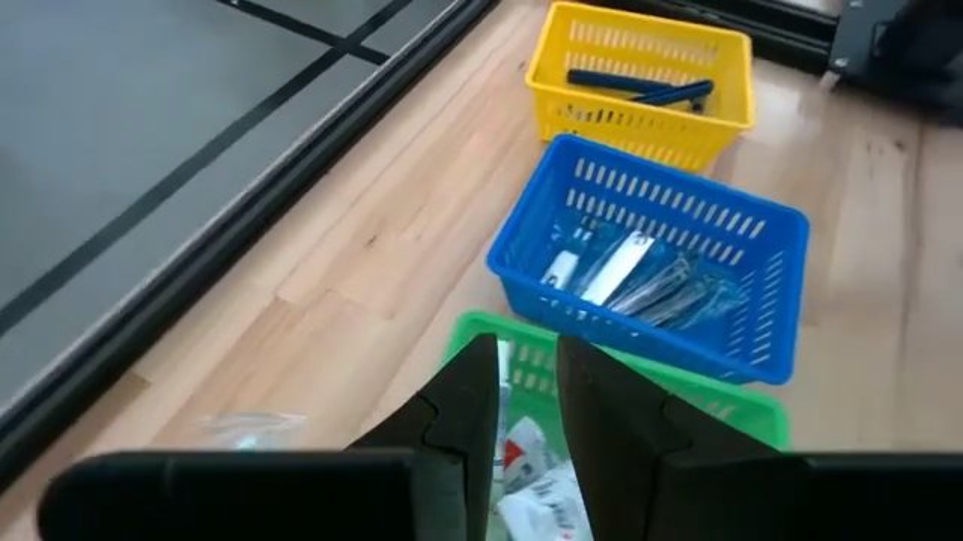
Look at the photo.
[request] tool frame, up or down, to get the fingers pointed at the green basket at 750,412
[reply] Move down.
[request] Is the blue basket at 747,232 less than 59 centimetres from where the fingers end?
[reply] Yes
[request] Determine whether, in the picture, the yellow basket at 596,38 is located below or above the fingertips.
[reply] The yellow basket at 596,38 appears above the fingertips in the picture.
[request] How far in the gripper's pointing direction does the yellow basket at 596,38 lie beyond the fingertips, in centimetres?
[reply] Roughly 34.3 centimetres.
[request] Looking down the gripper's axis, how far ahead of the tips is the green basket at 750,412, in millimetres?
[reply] Something like 87 millimetres.
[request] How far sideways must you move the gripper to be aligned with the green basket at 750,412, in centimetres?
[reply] Just about 10.8 centimetres right.
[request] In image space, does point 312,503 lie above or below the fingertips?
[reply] Point 312,503 appears below the fingertips in the camera image.
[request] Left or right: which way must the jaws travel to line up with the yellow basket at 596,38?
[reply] Looks like right.
